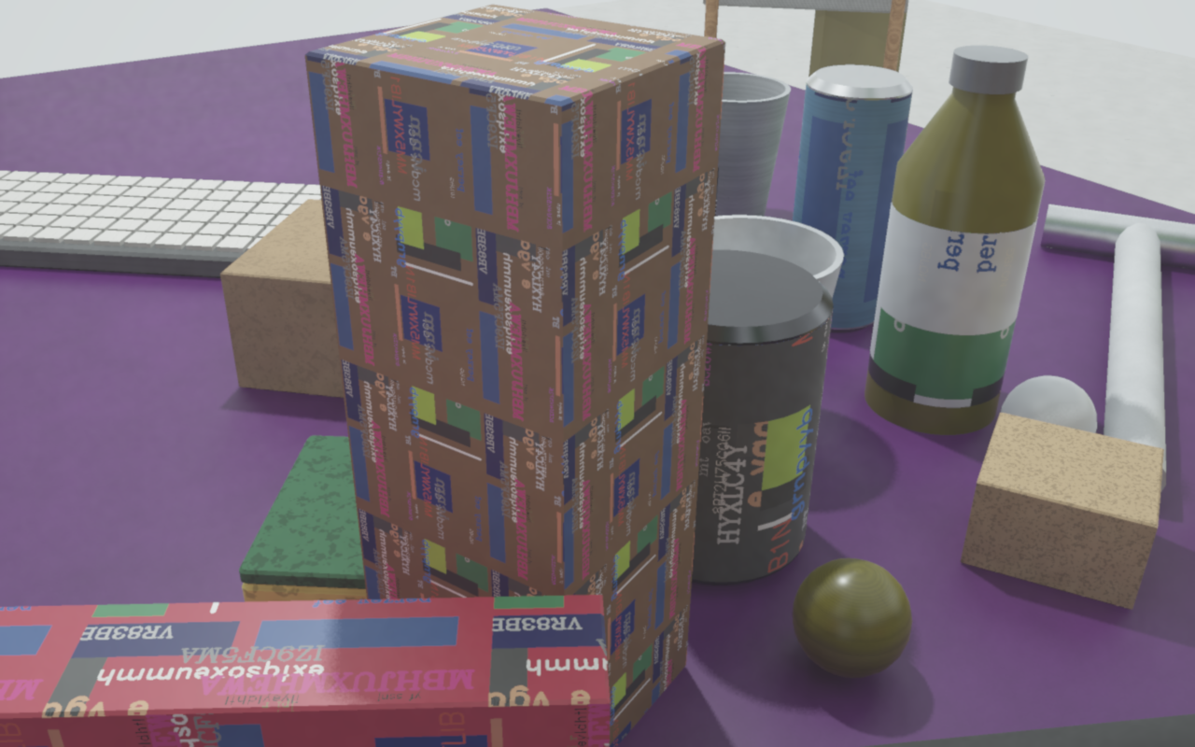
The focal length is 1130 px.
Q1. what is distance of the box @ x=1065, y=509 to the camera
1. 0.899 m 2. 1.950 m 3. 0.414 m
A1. 3. 0.414 m

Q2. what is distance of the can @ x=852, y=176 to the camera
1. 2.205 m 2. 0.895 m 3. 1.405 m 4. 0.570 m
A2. 4. 0.570 m

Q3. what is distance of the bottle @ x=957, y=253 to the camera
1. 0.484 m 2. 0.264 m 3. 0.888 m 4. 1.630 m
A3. 1. 0.484 m

